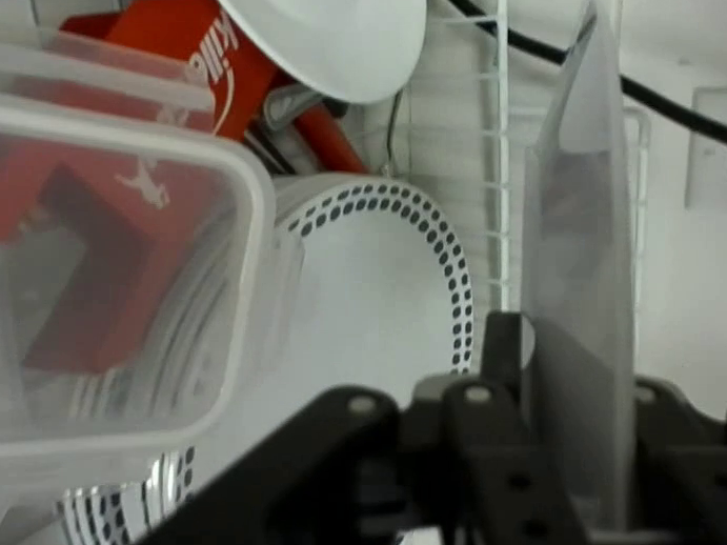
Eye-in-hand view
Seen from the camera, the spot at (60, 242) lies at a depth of 27.7 cm.
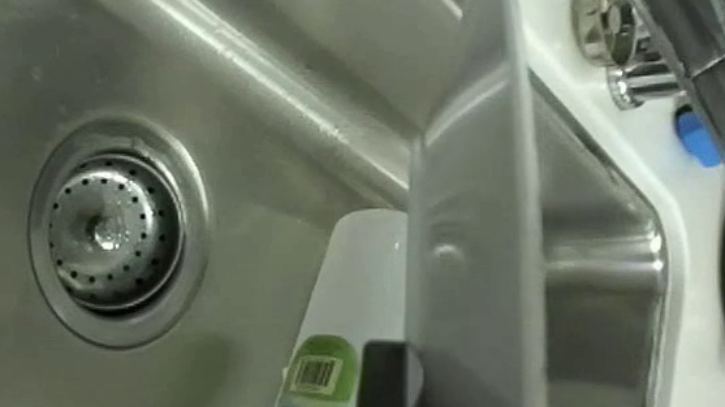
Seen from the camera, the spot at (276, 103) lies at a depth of 49.1 cm.
